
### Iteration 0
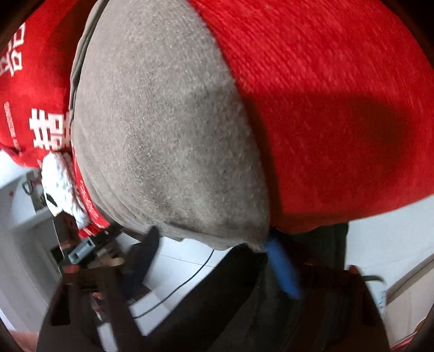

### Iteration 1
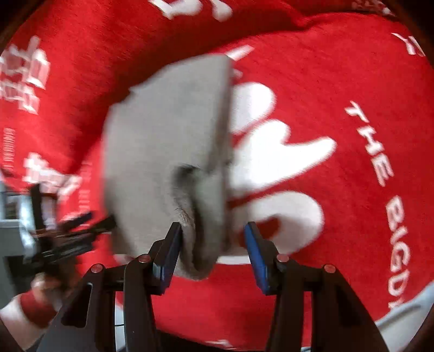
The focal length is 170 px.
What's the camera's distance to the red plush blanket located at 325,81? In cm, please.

13.8 centimeters

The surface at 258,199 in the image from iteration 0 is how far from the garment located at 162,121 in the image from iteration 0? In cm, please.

5.6 centimeters

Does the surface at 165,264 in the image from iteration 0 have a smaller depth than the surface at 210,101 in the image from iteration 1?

no

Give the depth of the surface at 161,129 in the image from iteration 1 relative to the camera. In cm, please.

16.5 centimeters

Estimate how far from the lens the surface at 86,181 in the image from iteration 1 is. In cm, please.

37.9 centimeters

